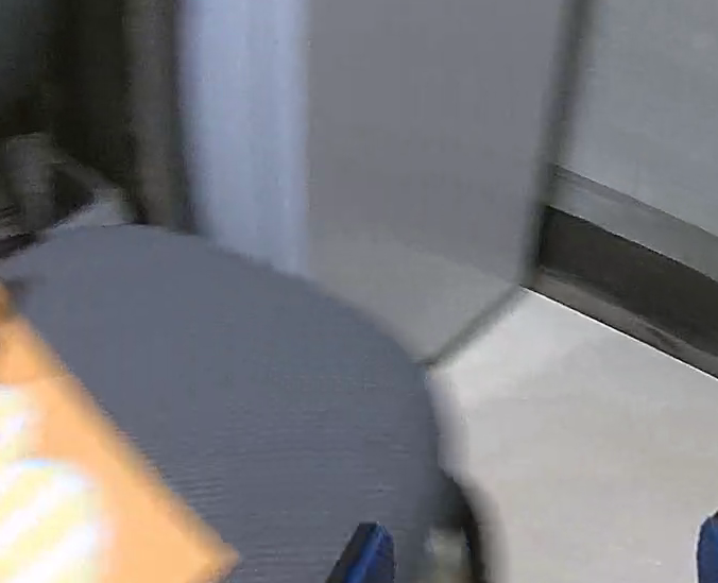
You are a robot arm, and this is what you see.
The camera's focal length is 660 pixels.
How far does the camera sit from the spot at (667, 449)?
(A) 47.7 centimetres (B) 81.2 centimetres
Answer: B
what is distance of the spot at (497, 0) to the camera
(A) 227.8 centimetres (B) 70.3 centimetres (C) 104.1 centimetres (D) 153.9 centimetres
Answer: B
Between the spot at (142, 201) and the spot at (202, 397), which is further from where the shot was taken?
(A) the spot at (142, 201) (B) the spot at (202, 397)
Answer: A
